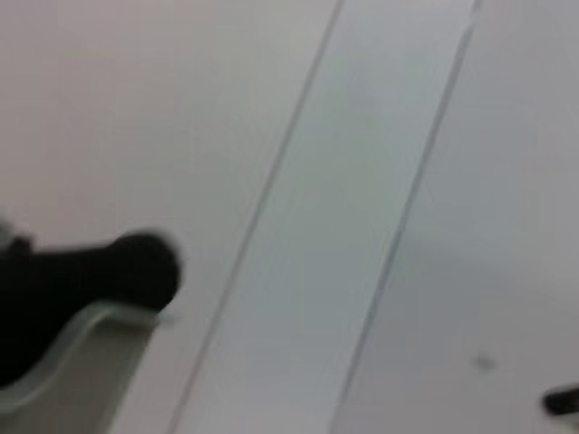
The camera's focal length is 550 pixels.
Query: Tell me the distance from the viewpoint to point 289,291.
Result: I'd say 66.5 centimetres.
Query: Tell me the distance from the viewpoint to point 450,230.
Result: I'd say 80.0 centimetres.
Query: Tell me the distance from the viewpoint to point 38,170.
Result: I'd say 41.6 centimetres.
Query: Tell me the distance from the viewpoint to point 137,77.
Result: I'd say 47.0 centimetres.
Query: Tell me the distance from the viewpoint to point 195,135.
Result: I'd say 52.5 centimetres.
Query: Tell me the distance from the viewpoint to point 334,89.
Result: I'd say 66.3 centimetres.
